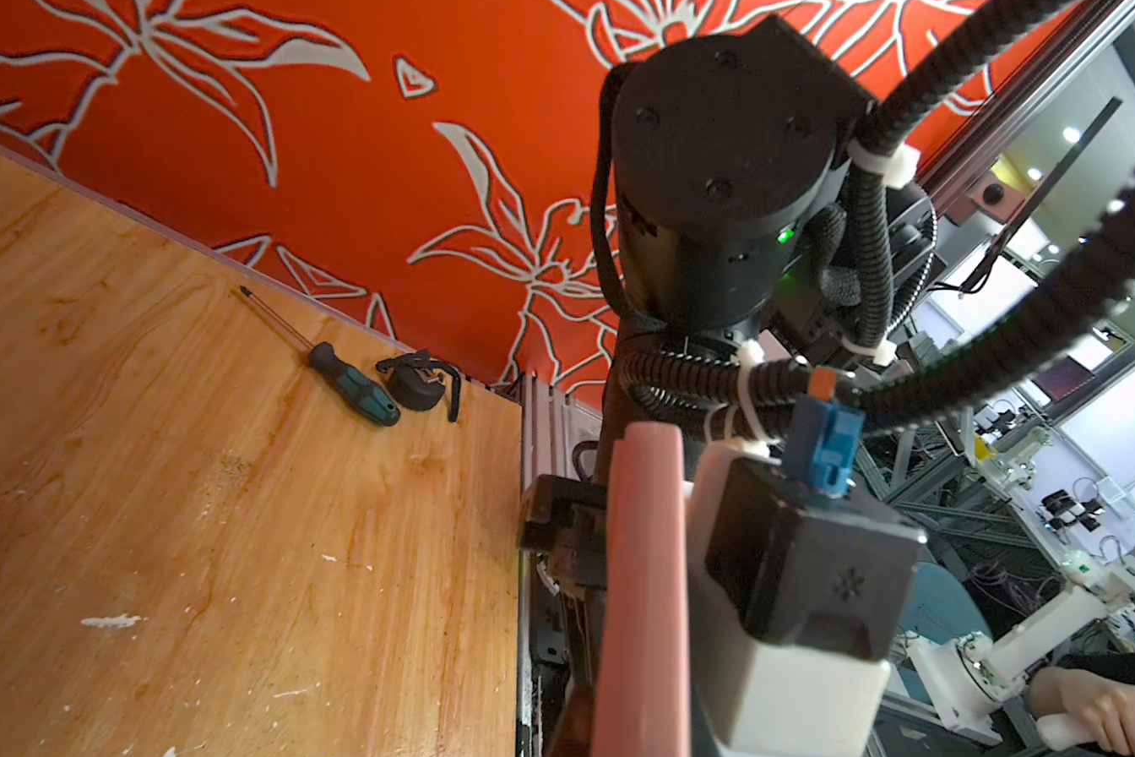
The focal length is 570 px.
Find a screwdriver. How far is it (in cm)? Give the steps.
Pixel: (366, 398)
Endpoints: (239, 290), (396, 422)
Size in the image = √((396 − 239)² + (422 − 290)²) = 205 px
Actual size ≈ 21.5 cm
Depth = focal length × actual size / size in the image = 570 × 21.5 / 205 = 59.8 cm
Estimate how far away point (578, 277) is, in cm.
76.9
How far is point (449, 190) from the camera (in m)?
0.679
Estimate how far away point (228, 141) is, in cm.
61.8
